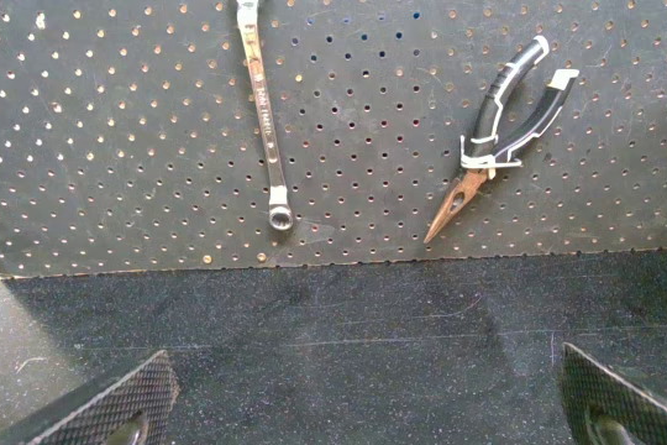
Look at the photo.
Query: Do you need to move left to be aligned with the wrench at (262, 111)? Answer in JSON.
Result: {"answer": true}
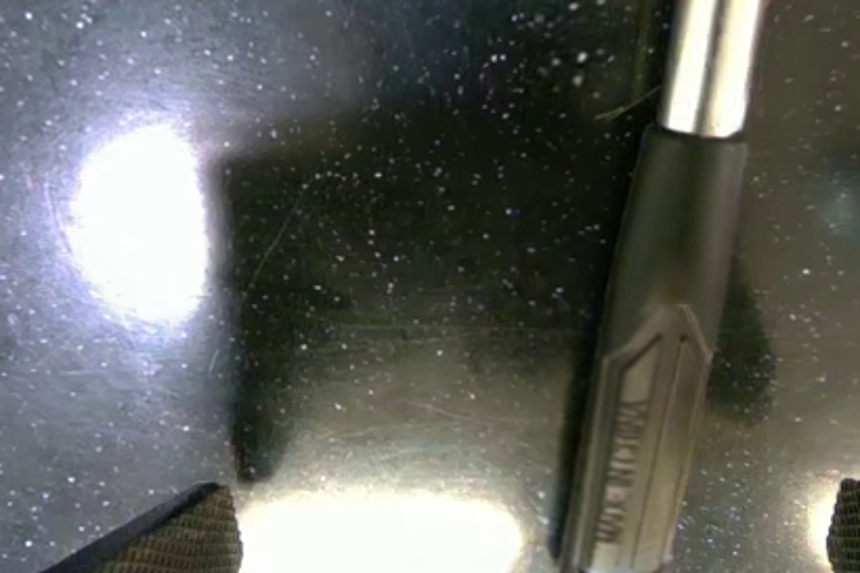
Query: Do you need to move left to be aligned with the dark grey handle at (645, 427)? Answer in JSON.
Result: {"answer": false}
